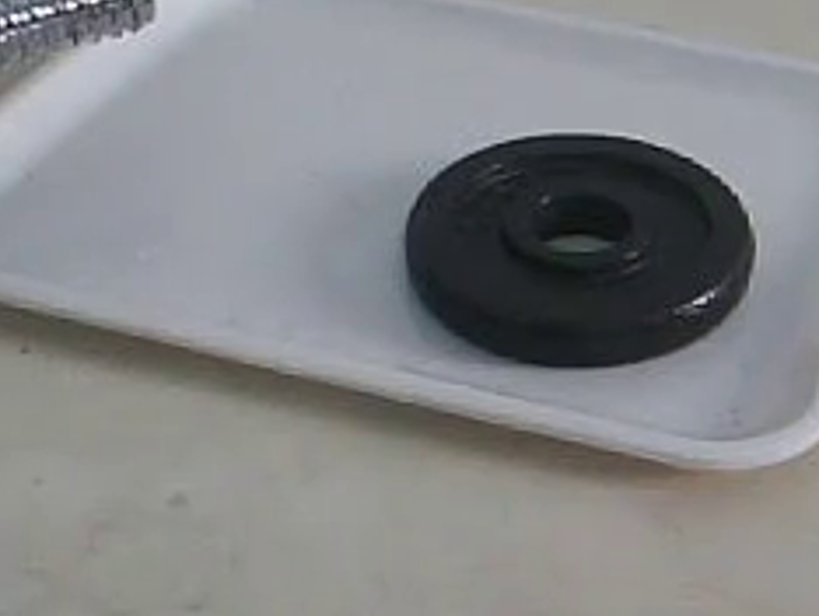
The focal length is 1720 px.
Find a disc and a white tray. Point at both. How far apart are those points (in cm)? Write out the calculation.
Disc: pixel (561, 250), depth ≈ 46.4 cm
White tray: pixel (194, 183), depth ≈ 49.2 cm
Difference in the image plane ≈ 10.8 cm
Depth difference = 49.2 - 46.4 = 2.8 cm
Total distance = sqrt(difference in the image plane^2 + depth difference^2) = sqrt(10.8^2 + 2.8^2) = 11.2 cm
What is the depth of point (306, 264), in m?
0.46
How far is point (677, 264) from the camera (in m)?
0.44
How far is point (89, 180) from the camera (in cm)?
49.1
